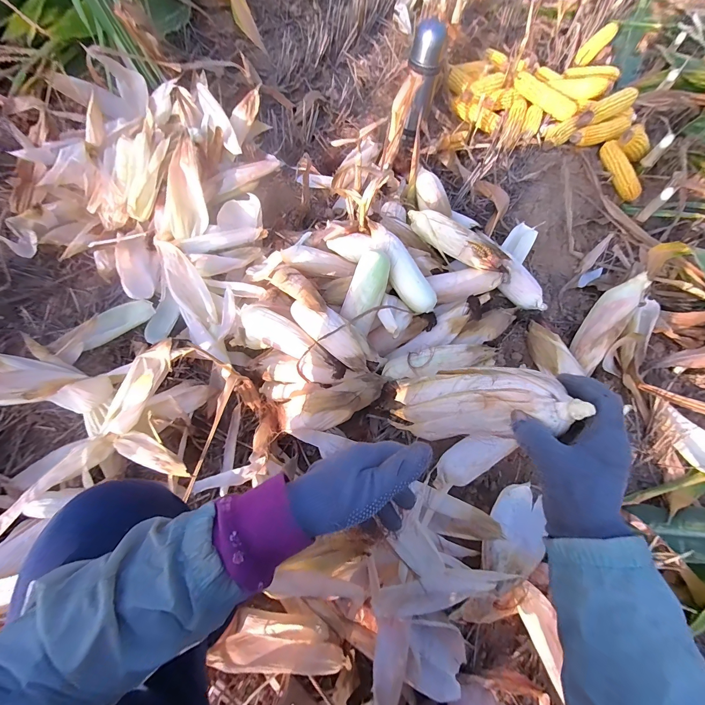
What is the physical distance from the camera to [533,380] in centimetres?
30.1

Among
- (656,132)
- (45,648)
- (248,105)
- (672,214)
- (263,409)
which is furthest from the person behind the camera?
(656,132)

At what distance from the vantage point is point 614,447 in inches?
10.18

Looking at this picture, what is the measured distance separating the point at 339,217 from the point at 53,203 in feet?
2.32

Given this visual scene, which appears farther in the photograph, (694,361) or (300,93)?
(300,93)

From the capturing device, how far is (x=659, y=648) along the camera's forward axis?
20.9 centimetres

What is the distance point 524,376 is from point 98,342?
86.5cm

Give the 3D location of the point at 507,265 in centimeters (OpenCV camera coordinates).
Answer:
(34.3, -19.2, 72.2)

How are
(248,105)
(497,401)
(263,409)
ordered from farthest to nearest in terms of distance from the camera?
(248,105), (263,409), (497,401)

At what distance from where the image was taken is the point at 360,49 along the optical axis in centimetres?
127.7

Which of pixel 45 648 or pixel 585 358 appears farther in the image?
pixel 585 358

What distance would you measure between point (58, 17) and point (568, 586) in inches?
65.46

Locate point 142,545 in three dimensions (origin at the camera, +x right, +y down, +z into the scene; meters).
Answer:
(-0.150, 0.139, 0.234)

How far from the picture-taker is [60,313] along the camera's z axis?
0.81 metres

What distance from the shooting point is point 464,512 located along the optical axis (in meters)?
0.59

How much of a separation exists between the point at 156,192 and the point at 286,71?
727 millimetres

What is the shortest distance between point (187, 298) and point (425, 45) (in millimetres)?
917

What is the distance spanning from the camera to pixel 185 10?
44.13 inches

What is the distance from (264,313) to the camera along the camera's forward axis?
65.4 cm

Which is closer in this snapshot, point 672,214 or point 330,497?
point 330,497

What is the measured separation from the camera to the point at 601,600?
0.23 meters

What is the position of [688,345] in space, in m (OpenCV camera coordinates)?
(0.807, -0.017, 0.785)

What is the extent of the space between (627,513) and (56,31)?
6.040 feet
